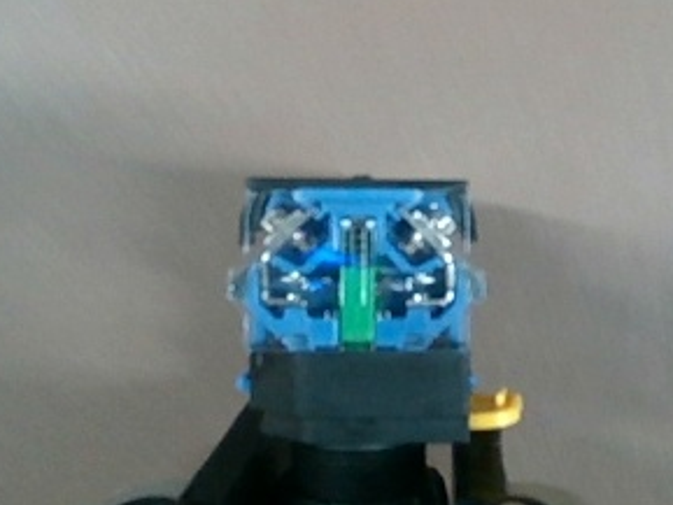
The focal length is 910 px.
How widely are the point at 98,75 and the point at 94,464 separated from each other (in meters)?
0.076

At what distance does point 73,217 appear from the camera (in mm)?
182

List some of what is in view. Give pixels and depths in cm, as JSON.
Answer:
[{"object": "red button", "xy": [362, 380], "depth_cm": 12.5}]

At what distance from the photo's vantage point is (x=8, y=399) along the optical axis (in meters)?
0.186

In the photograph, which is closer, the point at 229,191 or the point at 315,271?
the point at 315,271

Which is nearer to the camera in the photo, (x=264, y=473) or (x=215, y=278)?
(x=264, y=473)

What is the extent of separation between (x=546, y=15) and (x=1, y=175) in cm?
11.2

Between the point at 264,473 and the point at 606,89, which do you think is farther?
the point at 606,89

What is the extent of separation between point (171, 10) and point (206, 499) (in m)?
0.095

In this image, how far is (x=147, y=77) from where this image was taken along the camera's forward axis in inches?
7.05

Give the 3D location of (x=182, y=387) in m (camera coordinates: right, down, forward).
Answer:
(-0.030, 0.026, 0.184)

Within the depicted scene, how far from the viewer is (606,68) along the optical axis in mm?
175

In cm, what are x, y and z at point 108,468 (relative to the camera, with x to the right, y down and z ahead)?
(-4.4, 4.1, 18.6)

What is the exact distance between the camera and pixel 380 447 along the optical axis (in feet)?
0.419

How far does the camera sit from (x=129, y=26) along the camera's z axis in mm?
178

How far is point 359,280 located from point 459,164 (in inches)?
2.33

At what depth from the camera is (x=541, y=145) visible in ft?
0.581

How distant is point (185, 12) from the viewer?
178mm
